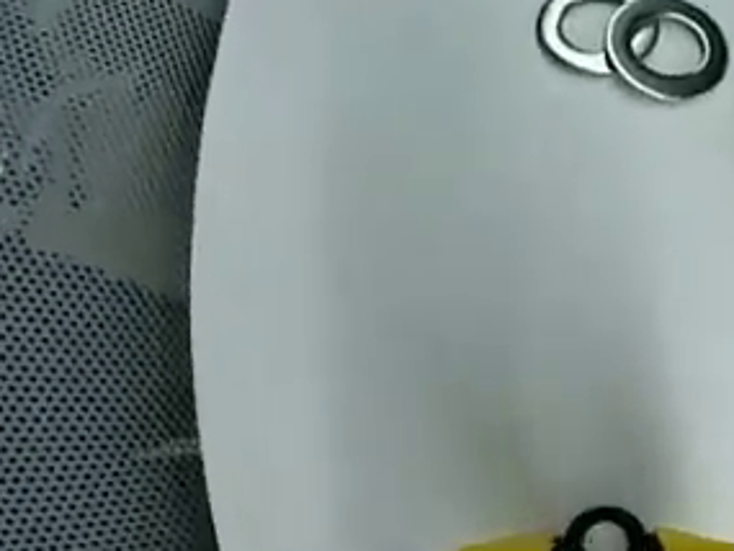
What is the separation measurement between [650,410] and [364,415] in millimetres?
76

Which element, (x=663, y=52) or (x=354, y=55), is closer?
(x=663, y=52)

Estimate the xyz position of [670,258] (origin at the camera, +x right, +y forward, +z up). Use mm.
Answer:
(77, 123, 5)

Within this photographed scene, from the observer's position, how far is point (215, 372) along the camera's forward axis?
0.551ft

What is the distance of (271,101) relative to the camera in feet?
0.601

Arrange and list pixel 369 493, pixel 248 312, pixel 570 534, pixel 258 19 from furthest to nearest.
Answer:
pixel 258 19 → pixel 248 312 → pixel 369 493 → pixel 570 534

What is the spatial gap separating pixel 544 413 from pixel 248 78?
0.153 meters

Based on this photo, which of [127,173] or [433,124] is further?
[127,173]

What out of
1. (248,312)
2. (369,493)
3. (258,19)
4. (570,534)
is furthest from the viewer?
(258,19)

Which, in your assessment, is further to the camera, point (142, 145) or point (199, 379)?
point (142, 145)

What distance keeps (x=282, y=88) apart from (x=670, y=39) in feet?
0.421

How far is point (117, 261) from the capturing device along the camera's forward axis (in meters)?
0.195

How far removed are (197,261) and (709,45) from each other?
0.574 feet

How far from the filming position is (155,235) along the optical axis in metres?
0.207

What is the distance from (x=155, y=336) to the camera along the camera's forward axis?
0.201 m

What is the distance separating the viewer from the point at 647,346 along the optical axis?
0.121m

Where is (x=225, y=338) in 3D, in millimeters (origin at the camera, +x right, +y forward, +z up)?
(-46, 169, -19)

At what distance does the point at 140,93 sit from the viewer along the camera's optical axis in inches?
8.11

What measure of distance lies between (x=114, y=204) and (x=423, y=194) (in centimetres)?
12.5

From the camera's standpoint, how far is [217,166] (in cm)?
18.5

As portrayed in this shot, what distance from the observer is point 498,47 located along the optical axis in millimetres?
155

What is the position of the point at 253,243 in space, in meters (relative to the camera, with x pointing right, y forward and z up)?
(-0.037, 0.172, 0.010)

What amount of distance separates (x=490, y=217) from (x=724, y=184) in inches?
2.57
